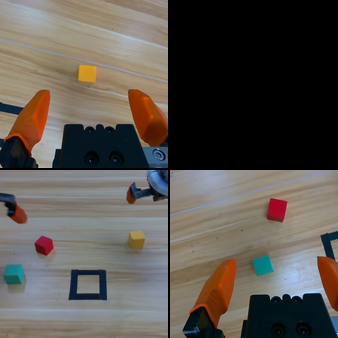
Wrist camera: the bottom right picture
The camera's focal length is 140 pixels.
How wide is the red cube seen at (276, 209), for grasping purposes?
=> Around 4.1 cm across.
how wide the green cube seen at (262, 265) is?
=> Somewhere near 4.0 cm.
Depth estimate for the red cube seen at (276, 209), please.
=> The red cube seen at (276, 209) sits about 30.9 cm away.
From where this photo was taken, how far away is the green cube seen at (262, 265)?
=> Its depth is about 31.1 cm.
